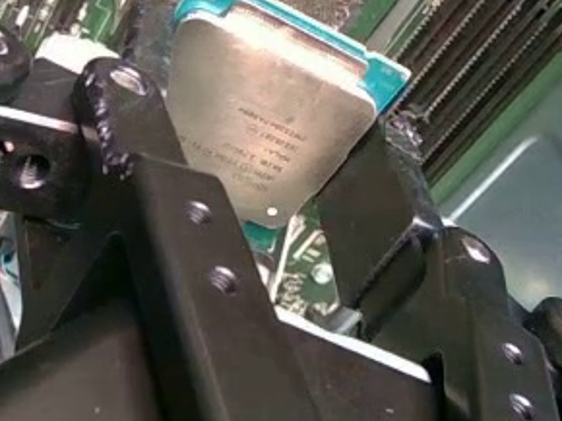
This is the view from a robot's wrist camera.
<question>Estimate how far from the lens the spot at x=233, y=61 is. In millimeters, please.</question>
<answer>137 millimeters</answer>
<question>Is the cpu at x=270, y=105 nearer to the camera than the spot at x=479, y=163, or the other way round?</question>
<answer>the cpu at x=270, y=105</answer>
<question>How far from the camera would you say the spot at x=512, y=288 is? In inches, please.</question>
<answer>9 inches</answer>
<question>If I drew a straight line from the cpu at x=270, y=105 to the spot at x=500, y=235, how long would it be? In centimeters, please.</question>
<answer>12 centimeters</answer>
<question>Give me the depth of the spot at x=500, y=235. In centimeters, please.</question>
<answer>24 centimeters</answer>
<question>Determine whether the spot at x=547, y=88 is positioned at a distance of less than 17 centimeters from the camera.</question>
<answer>no</answer>
